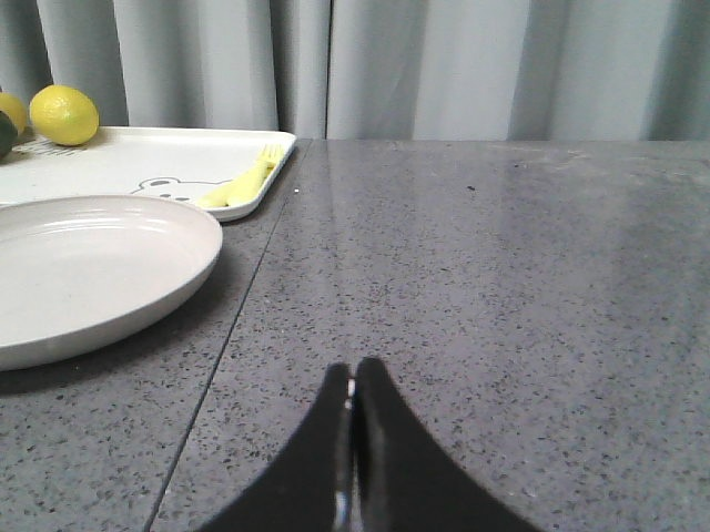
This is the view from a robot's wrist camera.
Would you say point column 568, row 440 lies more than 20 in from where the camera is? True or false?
False.
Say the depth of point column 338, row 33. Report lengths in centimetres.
The distance from the camera to point column 338, row 33 is 64.4 cm.
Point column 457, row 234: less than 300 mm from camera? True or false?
False.
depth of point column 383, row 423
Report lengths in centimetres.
The distance from the camera to point column 383, row 423 is 8.6 cm.
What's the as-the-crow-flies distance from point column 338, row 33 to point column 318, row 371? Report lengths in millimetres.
Going straight from point column 338, row 33 to point column 318, row 371 covers 496 mm.
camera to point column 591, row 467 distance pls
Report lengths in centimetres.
The camera sees point column 591, row 467 at a depth of 20.9 cm.
